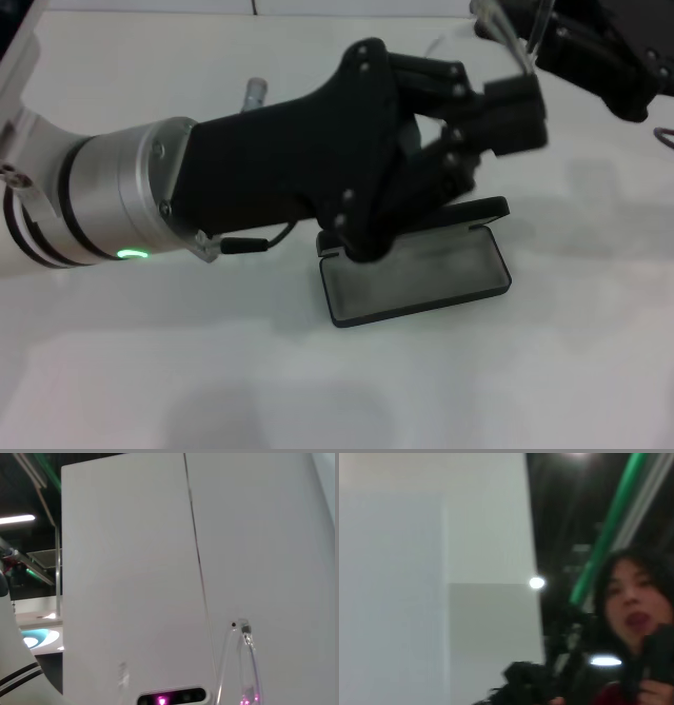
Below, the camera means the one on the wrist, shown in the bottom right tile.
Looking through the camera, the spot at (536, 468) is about 192.8 inches away.
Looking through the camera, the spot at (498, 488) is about 100.3 inches away.
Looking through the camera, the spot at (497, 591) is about 89.1 inches away.
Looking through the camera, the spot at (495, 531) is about 95.3 inches away.
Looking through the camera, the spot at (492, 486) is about 100.4 inches away.
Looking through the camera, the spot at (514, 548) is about 94.2 inches away.
